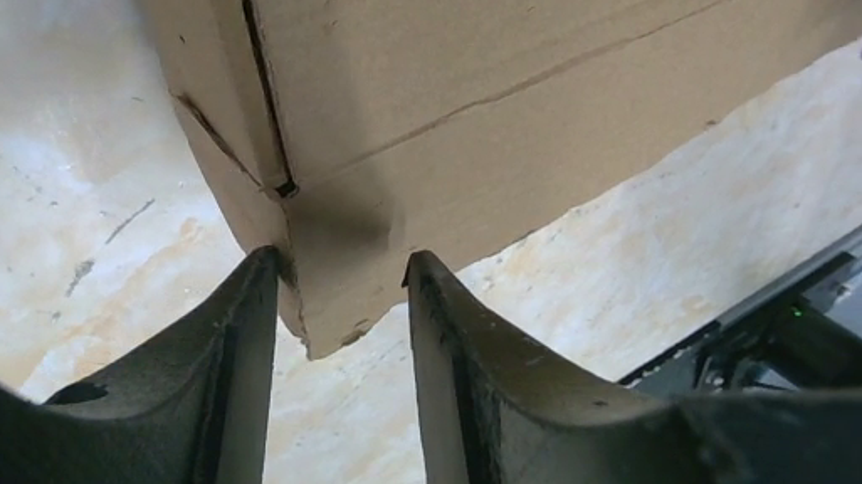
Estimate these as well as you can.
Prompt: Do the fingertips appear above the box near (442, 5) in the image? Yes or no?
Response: no

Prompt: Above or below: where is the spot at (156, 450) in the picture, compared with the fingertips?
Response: below

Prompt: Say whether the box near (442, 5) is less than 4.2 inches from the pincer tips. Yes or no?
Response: yes

